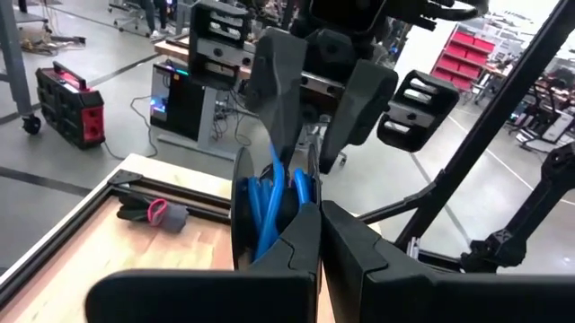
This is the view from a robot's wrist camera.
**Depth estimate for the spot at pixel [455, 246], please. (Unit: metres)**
approximately 2.27 metres

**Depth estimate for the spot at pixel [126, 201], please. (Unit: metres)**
approximately 0.63 metres

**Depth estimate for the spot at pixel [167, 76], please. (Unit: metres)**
approximately 2.27 metres

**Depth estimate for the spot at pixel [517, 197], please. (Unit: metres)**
approximately 3.41 metres

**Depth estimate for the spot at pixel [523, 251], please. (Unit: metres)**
approximately 0.69 metres

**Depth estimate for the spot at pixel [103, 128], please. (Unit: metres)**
approximately 2.03 metres

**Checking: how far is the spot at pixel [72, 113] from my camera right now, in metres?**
approximately 1.89 metres

